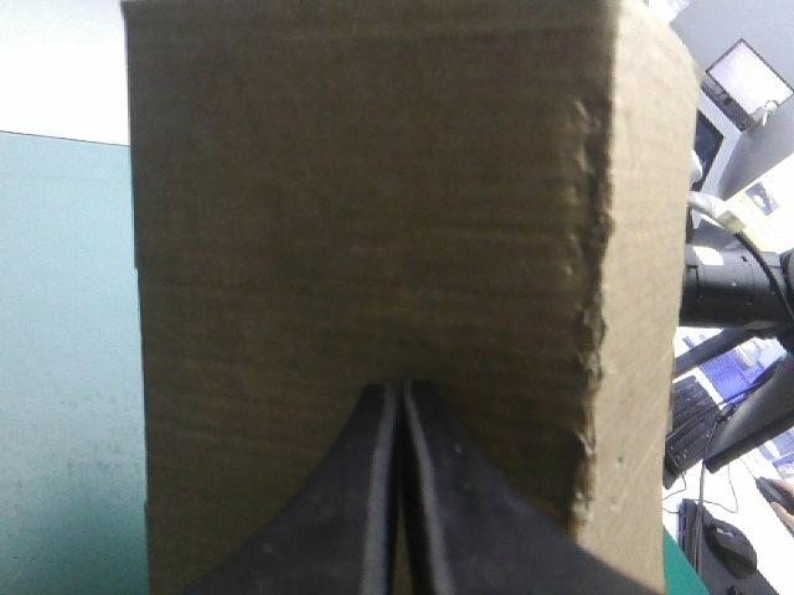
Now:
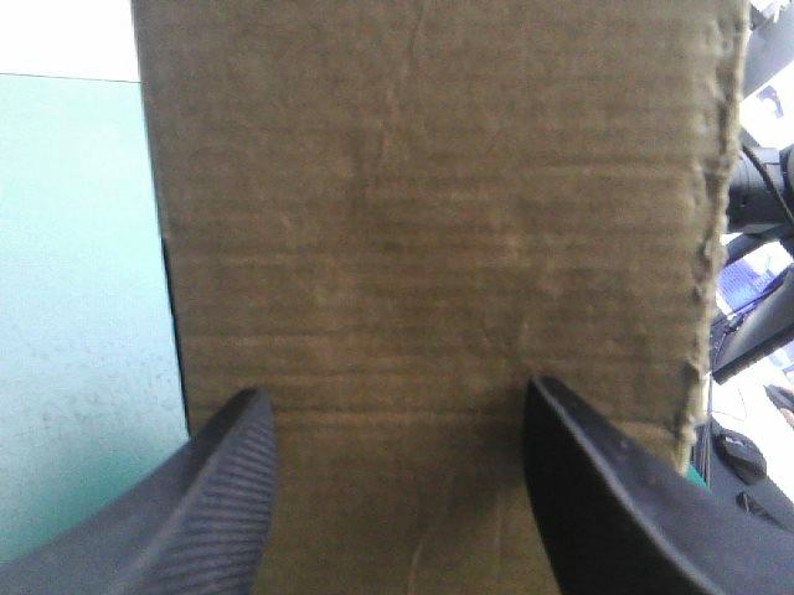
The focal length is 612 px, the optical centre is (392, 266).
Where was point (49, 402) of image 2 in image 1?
[74, 450]
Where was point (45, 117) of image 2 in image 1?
[90, 180]
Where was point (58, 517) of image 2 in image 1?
[75, 565]
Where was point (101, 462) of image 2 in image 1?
[118, 514]
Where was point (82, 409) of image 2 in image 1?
[104, 460]
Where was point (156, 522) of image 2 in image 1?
on the gripper
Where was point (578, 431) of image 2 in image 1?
on the gripper
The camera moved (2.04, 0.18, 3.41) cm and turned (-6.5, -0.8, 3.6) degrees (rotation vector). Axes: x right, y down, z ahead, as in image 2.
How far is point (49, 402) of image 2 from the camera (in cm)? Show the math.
Same point in image 1: (74, 450)
Lens distortion: small
Without the rotation = (74, 450) rotated by (6.5, 0.8, -3.6) degrees = (103, 394)
Disparity in x = 103 - 49 = 54 px
Pixels from centre = 103 - 392 = -289 px
Depth = (focal length * move right - pixels from centre * move ahead) / disparity = (612 * 2.04 - (-289) * 3.41) / 54 = (1248.48 - (-985.49)) / 54 = 2233.97 / 54 = 41.4 cm
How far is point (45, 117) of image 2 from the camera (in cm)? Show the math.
Same point in image 1: (90, 180)
Lens distortion: small
Without the rotation = (90, 180) rotated by (6.5, 0.8, -3.6) degrees = (87, 128)
Disparity in x = 87 - 45 = 42 px
Pixels from centre = 87 - 392 = -305 px
Depth = (focal length * move right - pixels from centre * move ahead) / disparity = (612 * 2.04 - (-305) * 3.41) / 42 = (1248.48 - (-1040.05)) / 42 = 2288.53 / 42 = 54.5 cm
